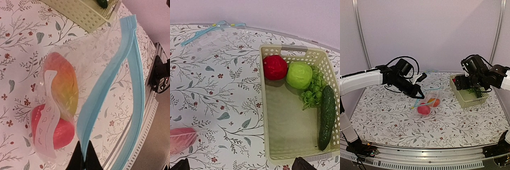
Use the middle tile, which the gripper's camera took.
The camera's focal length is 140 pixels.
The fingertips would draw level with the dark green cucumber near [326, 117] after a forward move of 176 mm.
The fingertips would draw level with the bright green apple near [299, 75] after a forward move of 255 mm.
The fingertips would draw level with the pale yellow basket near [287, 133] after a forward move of 197 mm.
